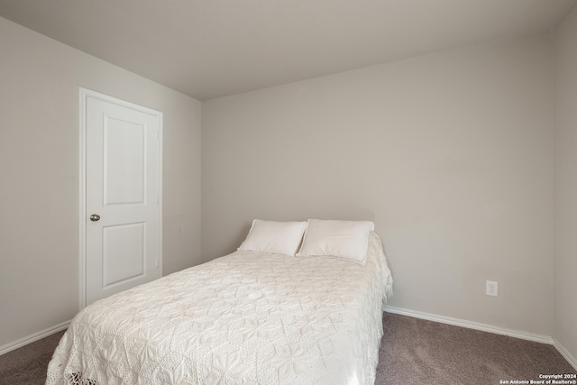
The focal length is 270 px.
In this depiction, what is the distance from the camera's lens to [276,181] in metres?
3.09

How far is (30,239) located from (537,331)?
3.92 metres

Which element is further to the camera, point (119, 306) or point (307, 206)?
point (307, 206)

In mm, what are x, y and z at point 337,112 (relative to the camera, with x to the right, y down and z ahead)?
(509, -831, 2760)

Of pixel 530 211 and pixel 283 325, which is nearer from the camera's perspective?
pixel 283 325

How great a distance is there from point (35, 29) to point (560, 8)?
3.73 m

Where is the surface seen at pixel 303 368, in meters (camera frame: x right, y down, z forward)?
(0.05, 0.58, 0.88)

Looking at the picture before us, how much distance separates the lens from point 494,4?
68.4 inches

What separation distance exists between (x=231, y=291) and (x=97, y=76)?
2.36 meters

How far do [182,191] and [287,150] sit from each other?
4.68ft

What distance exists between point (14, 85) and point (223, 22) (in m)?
1.60

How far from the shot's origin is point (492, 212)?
2.14 meters

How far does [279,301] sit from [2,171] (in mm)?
2180

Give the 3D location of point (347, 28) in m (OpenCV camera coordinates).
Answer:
(0.44, -1.23, 2.00)

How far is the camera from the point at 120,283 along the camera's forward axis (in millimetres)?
2656

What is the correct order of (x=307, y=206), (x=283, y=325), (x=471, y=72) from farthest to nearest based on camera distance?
(x=307, y=206), (x=471, y=72), (x=283, y=325)

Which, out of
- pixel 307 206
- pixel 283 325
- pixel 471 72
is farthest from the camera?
pixel 307 206

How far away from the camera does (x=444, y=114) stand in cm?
231

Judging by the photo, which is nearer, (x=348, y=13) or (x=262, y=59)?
(x=348, y=13)

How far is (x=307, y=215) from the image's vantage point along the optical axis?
290cm

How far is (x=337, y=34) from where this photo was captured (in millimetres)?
2080

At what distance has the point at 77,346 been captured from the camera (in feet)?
4.07

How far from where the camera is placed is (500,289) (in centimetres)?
212
